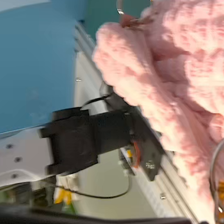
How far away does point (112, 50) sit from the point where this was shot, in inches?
I'd say 10.9 inches.
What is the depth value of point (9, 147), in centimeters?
Estimated at 44.9 centimeters.
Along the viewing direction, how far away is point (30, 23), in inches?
Point (30, 23) sits about 28.2 inches away.
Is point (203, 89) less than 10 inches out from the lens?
Yes.
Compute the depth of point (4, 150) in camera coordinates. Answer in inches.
It's about 17.6 inches away.
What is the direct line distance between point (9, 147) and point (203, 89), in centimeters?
The distance is about 32.4 centimeters.
